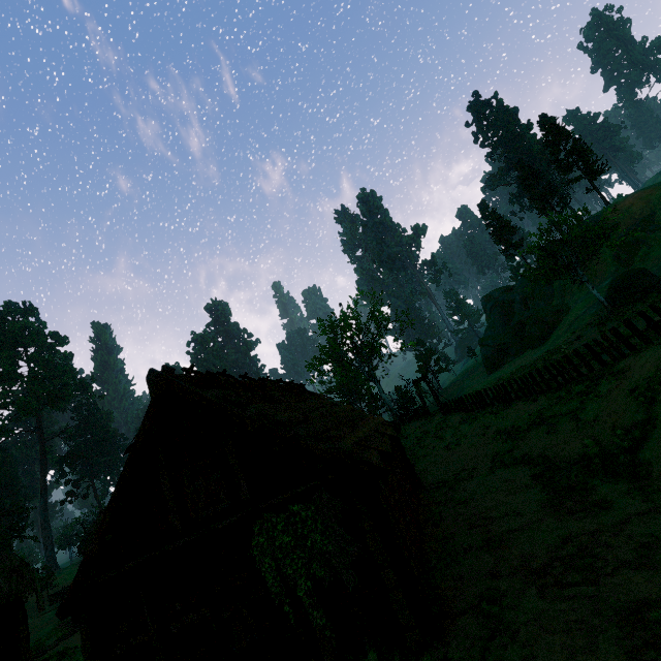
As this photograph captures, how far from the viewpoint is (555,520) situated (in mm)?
8898

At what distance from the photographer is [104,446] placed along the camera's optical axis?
233 feet

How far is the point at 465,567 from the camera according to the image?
863 centimetres

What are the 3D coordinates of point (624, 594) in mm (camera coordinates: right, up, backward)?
(5081, -4563, -5715)

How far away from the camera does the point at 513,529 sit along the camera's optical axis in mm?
9383

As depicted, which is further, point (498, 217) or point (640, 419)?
point (498, 217)

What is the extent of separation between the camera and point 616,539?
7.12 metres

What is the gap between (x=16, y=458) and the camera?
7619 cm

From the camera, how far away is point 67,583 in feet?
154

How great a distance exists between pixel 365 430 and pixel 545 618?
672 centimetres

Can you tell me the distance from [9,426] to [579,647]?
110 meters

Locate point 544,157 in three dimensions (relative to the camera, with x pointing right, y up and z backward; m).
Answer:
(42.88, 34.61, -66.12)

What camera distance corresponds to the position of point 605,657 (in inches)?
190

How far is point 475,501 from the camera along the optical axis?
12539mm

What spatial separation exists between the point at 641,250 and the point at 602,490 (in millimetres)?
39594

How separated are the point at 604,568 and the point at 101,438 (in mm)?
82644

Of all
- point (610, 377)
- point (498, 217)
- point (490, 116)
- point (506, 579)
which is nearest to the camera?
point (506, 579)

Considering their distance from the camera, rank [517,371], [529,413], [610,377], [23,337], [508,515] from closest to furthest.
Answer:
1. [508,515]
2. [610,377]
3. [529,413]
4. [517,371]
5. [23,337]

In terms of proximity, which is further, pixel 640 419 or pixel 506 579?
pixel 640 419

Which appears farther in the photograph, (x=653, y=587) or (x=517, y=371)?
(x=517, y=371)

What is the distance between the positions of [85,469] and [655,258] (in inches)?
3878

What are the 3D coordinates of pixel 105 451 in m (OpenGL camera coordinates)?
(-51.06, -27.58, -75.12)

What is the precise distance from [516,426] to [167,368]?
53.7 feet
